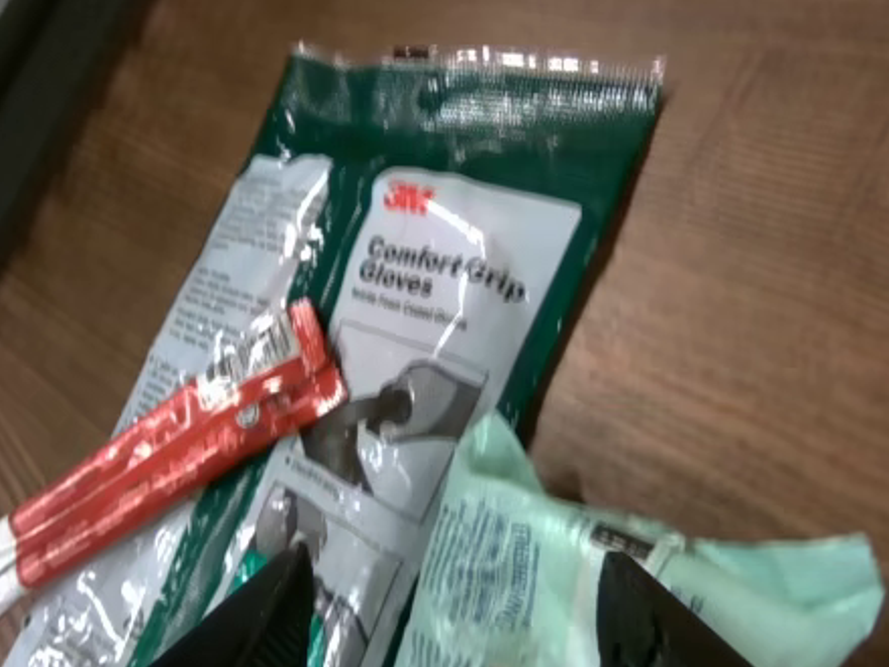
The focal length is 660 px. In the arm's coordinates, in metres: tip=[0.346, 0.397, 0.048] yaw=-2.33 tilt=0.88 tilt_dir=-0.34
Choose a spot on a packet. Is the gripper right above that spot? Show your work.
Packet: pixel (498, 639)
Where the gripper would land: (519, 583)
Offset right in the image ≈ -0.006 m
Offset up in the image ≈ -0.010 m
Image right, in the arm's axes = (cos(yaw), sin(yaw)) = (cos(-2.33), sin(-2.33)) = (-0.688, -0.725)
Image up, in the arm's axes = (-sin(yaw), cos(yaw)) = (0.725, -0.688)
Move = offset right * image right + offset up * image up = -0.006 * (-0.688, -0.725) + (-0.010) * (0.725, -0.688) = (-0.003, 0.011) m
Target = tip + move = (0.346, 0.397) + (-0.003, 0.011) = (0.343, 0.408) m
Distance to move = sqrt((-0.003)^2 + 0.011^2) = 0.011 m
Lined up (within 0.02 m)? 0.011 < 0.02, so yes
